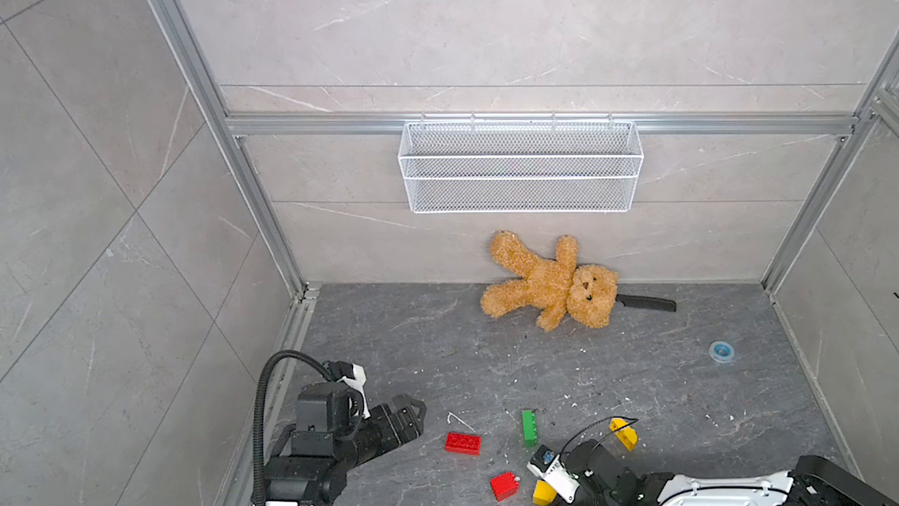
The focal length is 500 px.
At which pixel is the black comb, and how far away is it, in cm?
(650, 303), 119.6 cm
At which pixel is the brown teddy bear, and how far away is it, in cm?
(559, 287), 113.4 cm
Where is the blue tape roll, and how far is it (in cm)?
(721, 352), 110.3 cm
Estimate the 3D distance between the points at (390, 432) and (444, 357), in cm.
41.2
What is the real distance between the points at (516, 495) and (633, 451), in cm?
24.1
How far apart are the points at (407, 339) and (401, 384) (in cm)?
12.2
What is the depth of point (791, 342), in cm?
119.1
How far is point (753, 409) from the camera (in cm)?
101.8
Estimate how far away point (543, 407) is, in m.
1.017
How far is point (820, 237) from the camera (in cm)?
109.8
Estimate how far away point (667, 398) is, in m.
1.033
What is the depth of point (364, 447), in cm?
65.9
